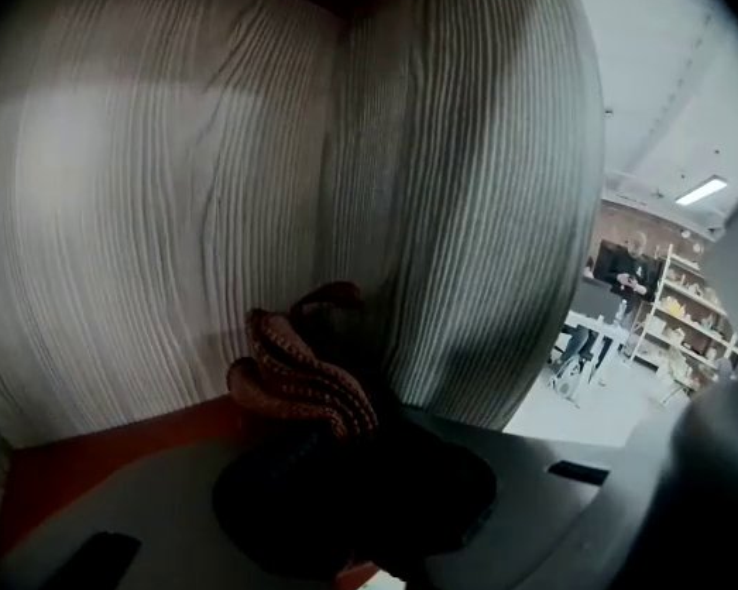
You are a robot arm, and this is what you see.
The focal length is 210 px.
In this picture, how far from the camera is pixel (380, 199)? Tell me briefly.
The range from the camera to pixel (380, 199) is 9.4 centimetres.
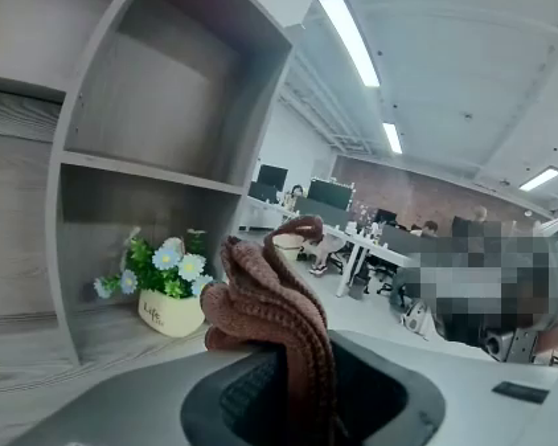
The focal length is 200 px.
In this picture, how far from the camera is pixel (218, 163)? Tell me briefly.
The range from the camera to pixel (218, 163) is 38.8 centimetres.
